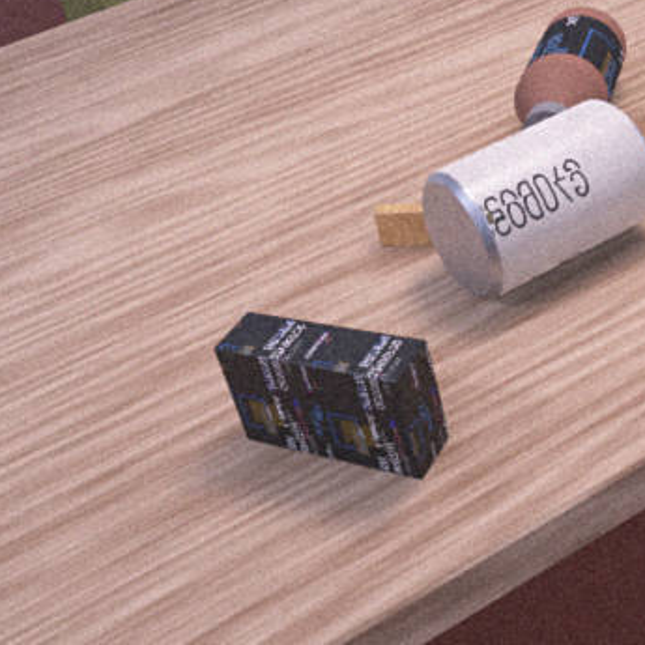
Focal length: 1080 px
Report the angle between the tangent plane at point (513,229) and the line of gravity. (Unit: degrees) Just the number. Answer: 22
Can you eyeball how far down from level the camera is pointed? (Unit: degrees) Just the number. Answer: 34
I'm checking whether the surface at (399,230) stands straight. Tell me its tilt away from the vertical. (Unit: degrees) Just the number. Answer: 0
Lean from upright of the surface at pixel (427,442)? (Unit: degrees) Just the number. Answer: 0
